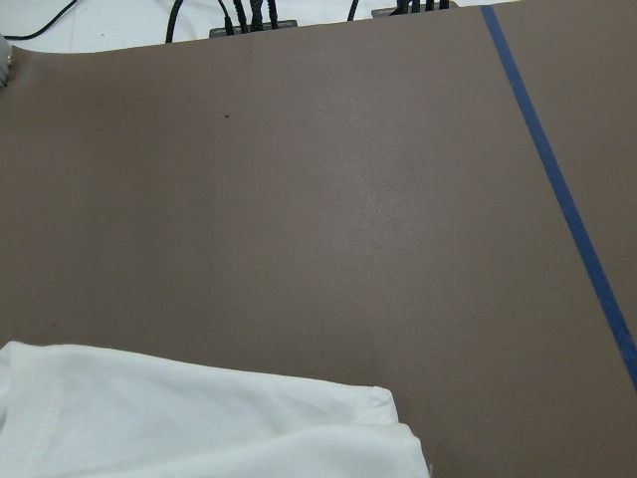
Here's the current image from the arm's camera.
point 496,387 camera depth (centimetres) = 25.3
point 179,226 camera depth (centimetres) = 29.7
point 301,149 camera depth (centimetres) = 32.1
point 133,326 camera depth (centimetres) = 27.0
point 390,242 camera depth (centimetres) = 29.1
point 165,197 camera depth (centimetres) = 30.6
